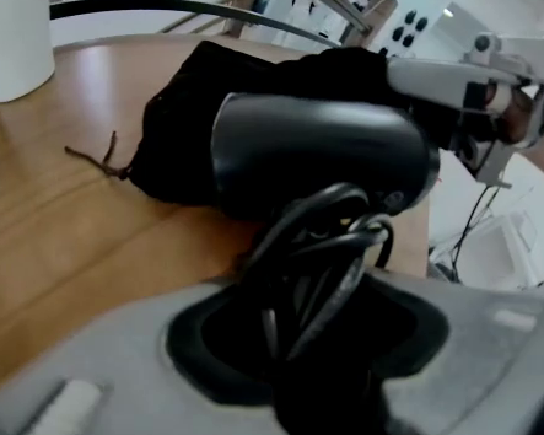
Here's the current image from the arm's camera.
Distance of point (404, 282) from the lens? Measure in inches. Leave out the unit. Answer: 2.8
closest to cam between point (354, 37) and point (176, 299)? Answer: point (176, 299)
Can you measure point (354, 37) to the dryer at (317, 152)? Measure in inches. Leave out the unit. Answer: 53.3
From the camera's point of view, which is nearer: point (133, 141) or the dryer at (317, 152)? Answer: dryer at (317, 152)
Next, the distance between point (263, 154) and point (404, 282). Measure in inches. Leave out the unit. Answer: 3.7
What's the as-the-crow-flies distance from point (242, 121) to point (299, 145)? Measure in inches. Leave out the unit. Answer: 1.3
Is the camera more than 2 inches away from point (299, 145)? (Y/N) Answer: Y
